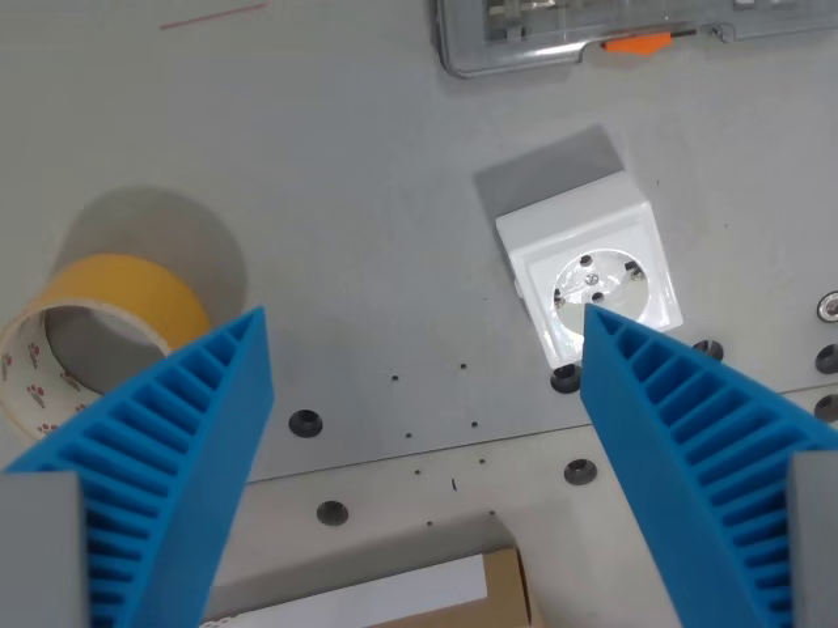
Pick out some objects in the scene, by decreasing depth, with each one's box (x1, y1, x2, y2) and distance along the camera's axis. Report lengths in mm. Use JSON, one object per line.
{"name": "cardboard box", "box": [203, 548, 545, 628], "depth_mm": 432}
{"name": "yellow tape roll", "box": [0, 254, 211, 438], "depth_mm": 375}
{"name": "white power socket", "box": [496, 171, 682, 369], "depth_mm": 327}

